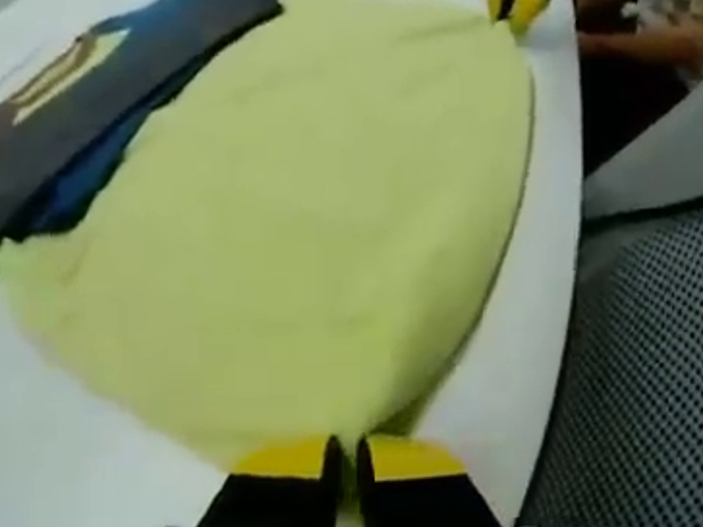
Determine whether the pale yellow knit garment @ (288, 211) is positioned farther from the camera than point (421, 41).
nope
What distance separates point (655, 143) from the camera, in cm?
about 16.2 cm
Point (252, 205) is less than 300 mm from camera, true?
yep
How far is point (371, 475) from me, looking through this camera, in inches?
about 3.7 in
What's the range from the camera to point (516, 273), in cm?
about 16.4 cm
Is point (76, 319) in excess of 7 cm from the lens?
yep
